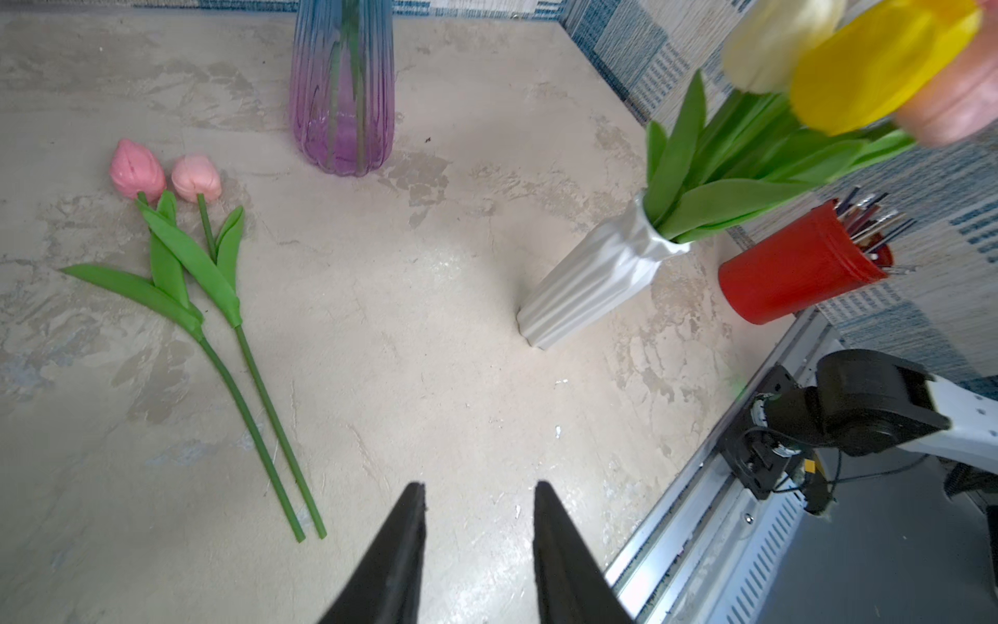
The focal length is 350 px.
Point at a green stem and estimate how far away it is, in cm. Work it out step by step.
Pixel: (202, 206)
Edges: (199, 193), (215, 261)
Size in pixels = √((215 − 199)² + (261 − 193)²) = 70 px
Real size ≈ 6.1 cm
Distance from the camera = focal length × real size ÷ size in pixels = 350 × 6.1 ÷ 70 = 30.5 cm
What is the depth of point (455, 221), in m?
0.419
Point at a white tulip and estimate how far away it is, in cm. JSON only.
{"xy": [781, 29], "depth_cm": 13.3}
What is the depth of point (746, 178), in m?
0.178
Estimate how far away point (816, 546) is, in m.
0.402
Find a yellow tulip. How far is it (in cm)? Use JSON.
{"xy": [864, 72], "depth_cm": 11.6}
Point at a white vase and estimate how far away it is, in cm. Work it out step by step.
Pixel: (604, 271)
Edges: (572, 250), (618, 304)
Size in pixels = √((618 − 572)² + (304 − 250)²) = 71 px
Real size ≈ 5.7 cm
Distance from the camera = focal length × real size ÷ size in pixels = 350 × 5.7 ÷ 71 = 28.1 cm
